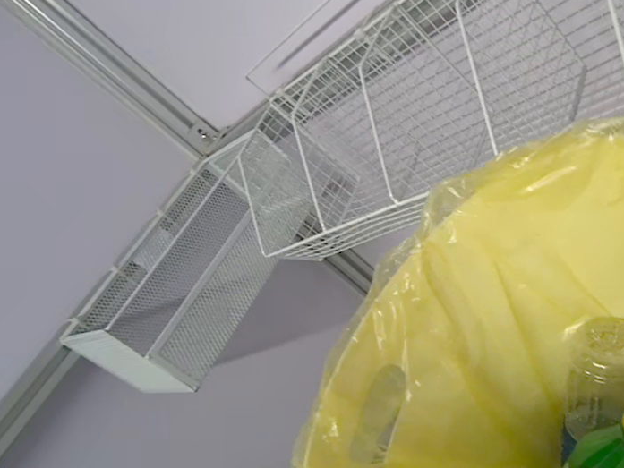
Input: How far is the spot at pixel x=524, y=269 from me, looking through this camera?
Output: 41 centimetres.
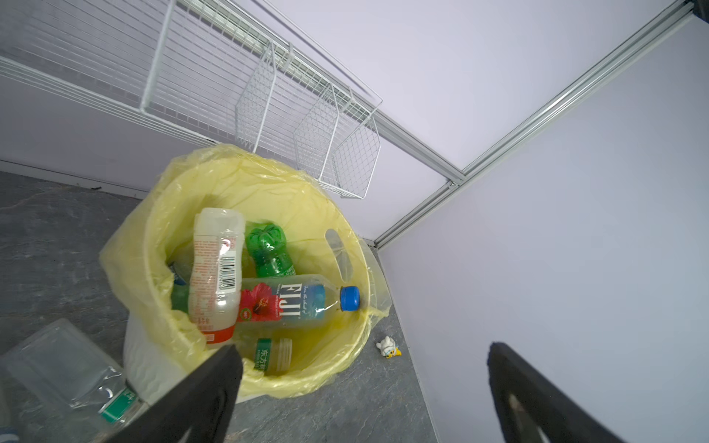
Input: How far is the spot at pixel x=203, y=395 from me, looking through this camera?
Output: 8 centimetres.
